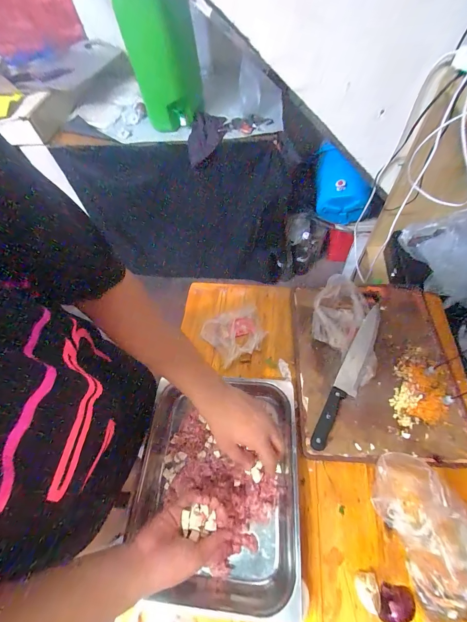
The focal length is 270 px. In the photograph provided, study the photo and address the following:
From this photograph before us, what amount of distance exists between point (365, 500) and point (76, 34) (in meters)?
2.162

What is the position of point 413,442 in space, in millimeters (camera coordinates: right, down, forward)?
(311, 227, 474)

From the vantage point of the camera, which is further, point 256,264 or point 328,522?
point 256,264

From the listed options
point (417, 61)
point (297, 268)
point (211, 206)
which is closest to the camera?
point (417, 61)

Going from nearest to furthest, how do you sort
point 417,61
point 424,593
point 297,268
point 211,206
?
point 424,593 < point 417,61 < point 211,206 < point 297,268

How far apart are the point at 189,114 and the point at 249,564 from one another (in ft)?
4.337

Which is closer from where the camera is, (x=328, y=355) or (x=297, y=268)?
(x=328, y=355)

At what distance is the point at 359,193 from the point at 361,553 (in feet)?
3.780

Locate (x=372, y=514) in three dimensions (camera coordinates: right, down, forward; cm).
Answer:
(22.6, 32.9, 44.8)

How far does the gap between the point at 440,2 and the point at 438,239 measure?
1.739 ft

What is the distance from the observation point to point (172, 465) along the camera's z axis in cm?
49.9

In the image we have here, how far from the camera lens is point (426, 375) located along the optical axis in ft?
1.731

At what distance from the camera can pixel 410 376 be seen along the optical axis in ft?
1.732

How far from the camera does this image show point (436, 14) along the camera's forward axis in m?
0.426

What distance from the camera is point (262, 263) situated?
61.47 inches

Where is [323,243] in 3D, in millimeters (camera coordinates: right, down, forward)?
(475, -357, 1422)

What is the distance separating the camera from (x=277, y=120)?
1.006m

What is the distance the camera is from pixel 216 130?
1.033 meters

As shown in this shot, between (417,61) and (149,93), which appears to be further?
(149,93)

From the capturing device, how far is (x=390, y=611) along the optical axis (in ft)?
1.241

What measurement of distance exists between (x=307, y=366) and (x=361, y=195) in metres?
0.897

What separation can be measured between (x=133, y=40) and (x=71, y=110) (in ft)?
1.382

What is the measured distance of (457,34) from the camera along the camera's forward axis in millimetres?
472
